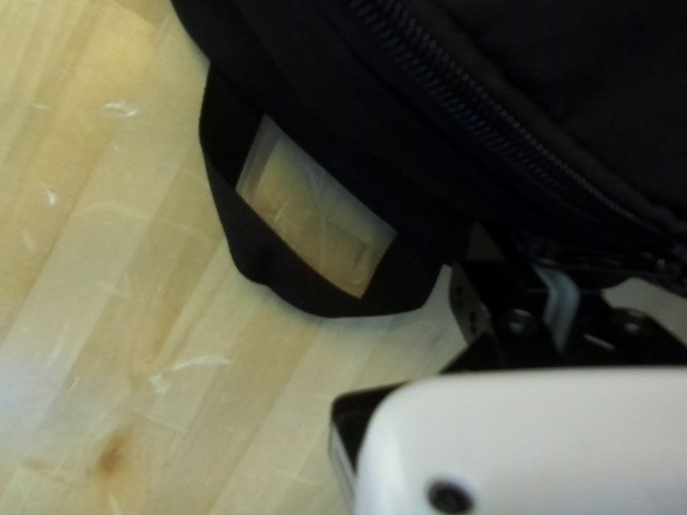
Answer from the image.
viewer distance to the webbing loop handle seen at [267, 254] - 21.2 cm.
viewer distance to the spot at pixel [71, 110] - 18.8 cm.
viewer distance to the spot at pixel [123, 88] - 19.1 cm.
viewer distance to the spot at pixel [367, 258] - 22.8 cm.
viewer distance to the spot at pixel [185, 394] - 22.2 cm.
